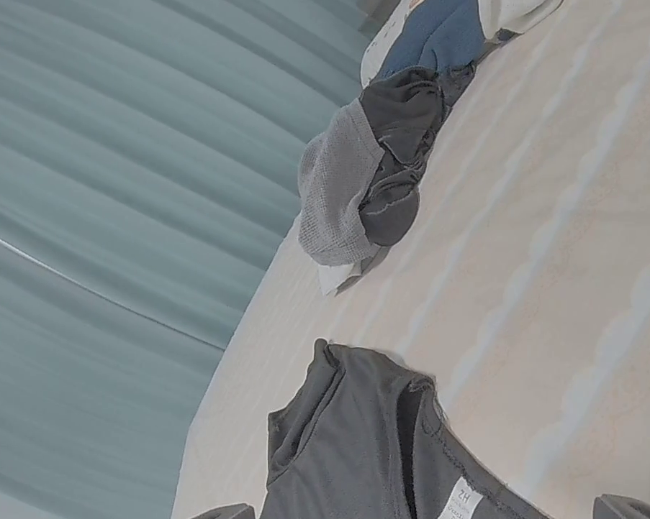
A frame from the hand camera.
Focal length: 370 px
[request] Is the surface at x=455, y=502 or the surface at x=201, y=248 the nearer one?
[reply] the surface at x=455, y=502
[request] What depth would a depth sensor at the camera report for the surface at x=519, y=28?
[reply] 0.37 meters
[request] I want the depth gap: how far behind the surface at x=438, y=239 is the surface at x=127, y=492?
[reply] 1.57 meters
